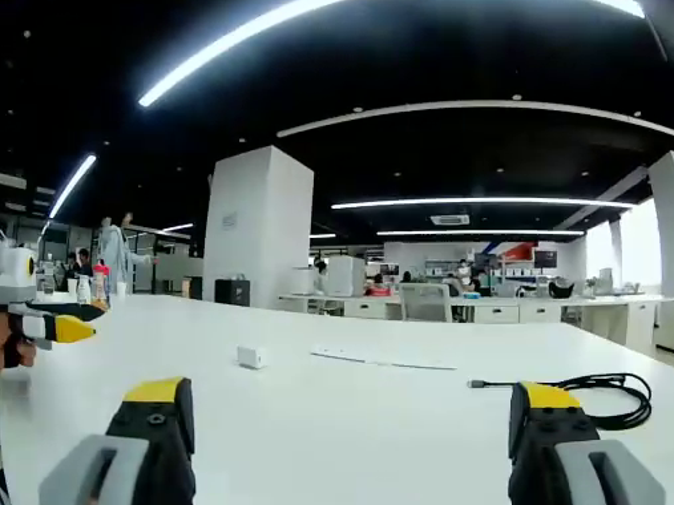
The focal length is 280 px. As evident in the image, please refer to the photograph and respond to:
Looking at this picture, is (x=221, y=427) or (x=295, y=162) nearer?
(x=221, y=427)

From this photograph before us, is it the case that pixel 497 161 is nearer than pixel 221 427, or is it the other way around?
pixel 221 427

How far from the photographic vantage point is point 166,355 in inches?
16.80

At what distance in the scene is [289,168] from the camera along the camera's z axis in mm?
3612

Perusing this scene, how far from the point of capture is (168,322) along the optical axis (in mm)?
769

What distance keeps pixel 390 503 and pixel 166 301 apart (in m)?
1.687

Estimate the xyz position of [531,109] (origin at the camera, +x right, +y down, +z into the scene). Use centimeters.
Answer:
(202.4, -155.6, 216.6)

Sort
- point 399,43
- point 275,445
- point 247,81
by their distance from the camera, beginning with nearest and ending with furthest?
point 275,445
point 399,43
point 247,81

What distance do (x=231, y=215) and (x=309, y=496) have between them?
3550 millimetres

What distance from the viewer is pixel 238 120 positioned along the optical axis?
2839mm

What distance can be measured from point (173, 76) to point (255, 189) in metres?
1.740

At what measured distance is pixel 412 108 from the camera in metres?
2.516

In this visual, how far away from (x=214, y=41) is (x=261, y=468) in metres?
2.419

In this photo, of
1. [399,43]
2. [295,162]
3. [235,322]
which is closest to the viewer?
[235,322]

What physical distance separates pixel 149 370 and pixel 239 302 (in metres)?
2.753

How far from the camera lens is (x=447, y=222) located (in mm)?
5027

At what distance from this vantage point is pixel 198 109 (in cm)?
254.4

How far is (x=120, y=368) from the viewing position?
0.310 m

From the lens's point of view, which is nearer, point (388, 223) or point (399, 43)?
point (399, 43)

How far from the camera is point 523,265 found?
16.158ft

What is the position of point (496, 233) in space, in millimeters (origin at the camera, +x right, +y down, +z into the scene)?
(3232, -421, 5056)

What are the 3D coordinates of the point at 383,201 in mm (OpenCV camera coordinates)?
(843, -937, 5020)

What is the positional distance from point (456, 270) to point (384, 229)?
1648 mm
